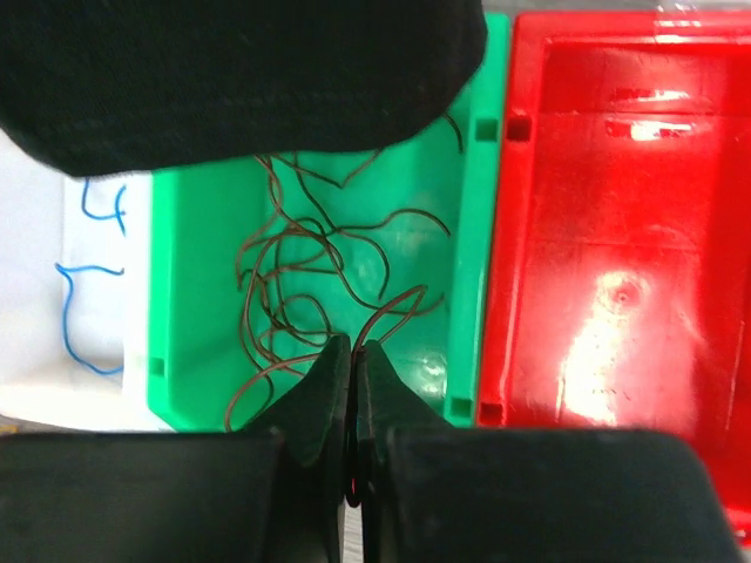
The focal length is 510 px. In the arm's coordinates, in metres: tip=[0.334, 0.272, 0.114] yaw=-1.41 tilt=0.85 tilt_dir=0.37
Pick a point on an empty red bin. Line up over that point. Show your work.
Empty red bin: pixel (634, 235)
Where the gripper would land: (402, 317)
Offset right in the picture ≈ 0.101 m
Offset up in the picture ≈ 0.038 m
Picture right, in the arm's axes = (cos(yaw), sin(yaw)) = (cos(-1.41), sin(-1.41)) = (0.160, -0.987)
Picture up, in the arm's axes = (-sin(yaw), cos(yaw)) = (0.987, 0.160)
Move = offset right × picture right + offset up × picture up = 0.101 × (0.160, -0.987) + 0.038 × (0.987, 0.160) = (0.054, -0.094) m
Target = tip + move = (0.334, 0.272) + (0.054, -0.094) = (0.388, 0.178) m
Distance to move = √(0.054² + (-0.094)²) = 0.108 m
Lined up to begin with (within 0.02 m)? 0.108 ≥ 0.02, so no
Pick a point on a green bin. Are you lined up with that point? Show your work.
Green bin: pixel (469, 235)
Where the gripper would land: (402, 317)
Offset right in the picture ≈ 0.033 m
Offset up in the picture ≈ 0.034 m
Picture right, in the arm's axes = (cos(yaw), sin(yaw)) = (cos(-1.41), sin(-1.41)) = (0.160, -0.987)
Picture up, in the arm's axes = (-sin(yaw), cos(yaw)) = (0.987, 0.160)
Move = offset right × picture right + offset up × picture up = 0.033 × (0.160, -0.987) + 0.034 × (0.987, 0.160) = (0.039, -0.027) m
Target = tip + move = (0.334, 0.272) + (0.039, -0.027) = (0.373, 0.245) m
Distance to move = √(0.039² + (-0.027)²) = 0.047 m
Lined up (within 0.02 m)? 0.047 ≥ 0.02, so no
